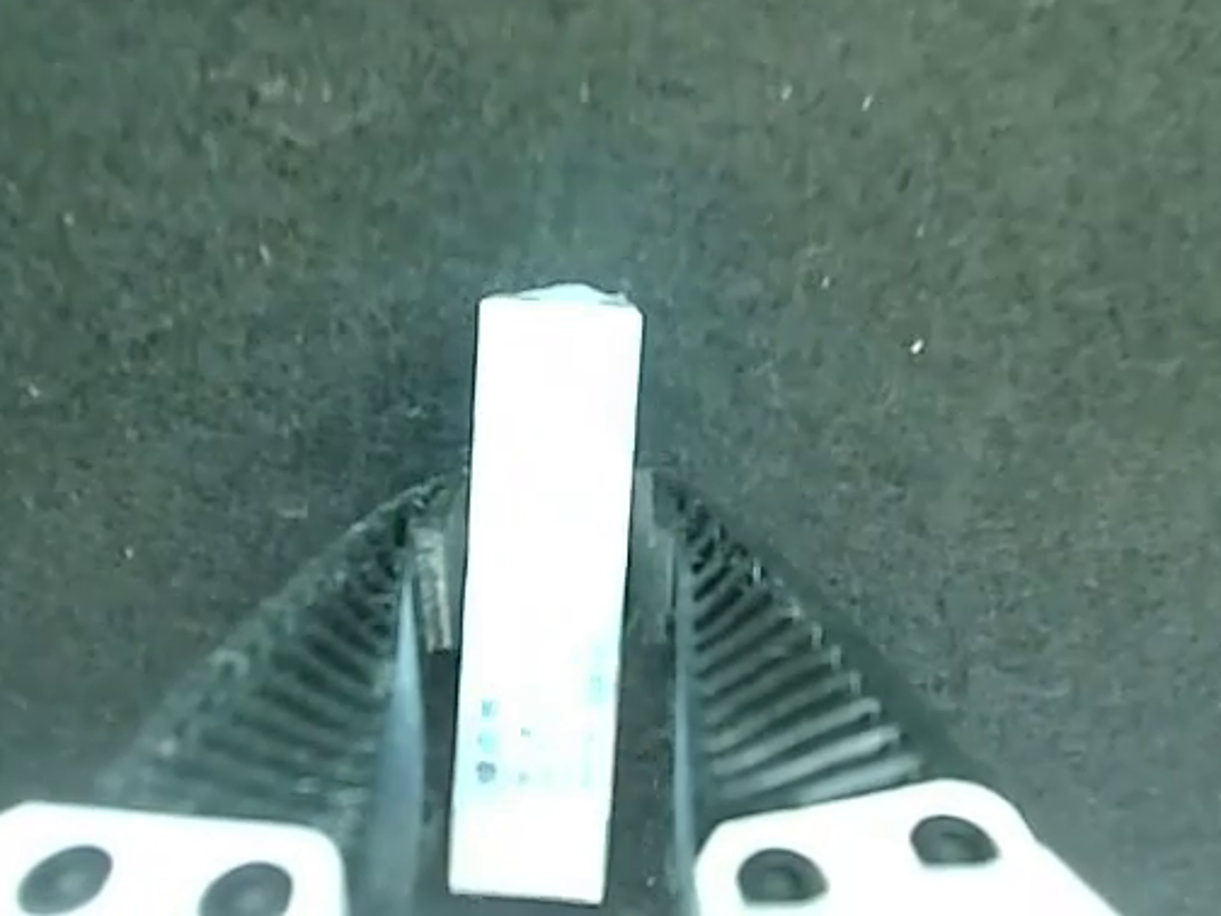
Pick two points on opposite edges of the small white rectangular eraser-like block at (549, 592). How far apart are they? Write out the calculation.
Real size: about 1.7 cm
Edge pixels: (463, 587), (623, 597)
Size in pixels = sqrt((623 - 463)^2 + (597 - 587)^2) = 160 px
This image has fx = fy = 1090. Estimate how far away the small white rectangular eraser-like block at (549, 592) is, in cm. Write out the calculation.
Distance from the camera = focal length * real size / size in pixels = 1090 * 1.7 / 160 = 11.6 cm
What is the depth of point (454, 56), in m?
0.122
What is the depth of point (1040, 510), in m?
0.135
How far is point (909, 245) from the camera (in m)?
0.126
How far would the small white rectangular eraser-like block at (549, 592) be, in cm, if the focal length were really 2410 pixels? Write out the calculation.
Distance from the camera = focal length * real size / size in pixels = 2410 * 1.7 / 160 = 25.6 cm
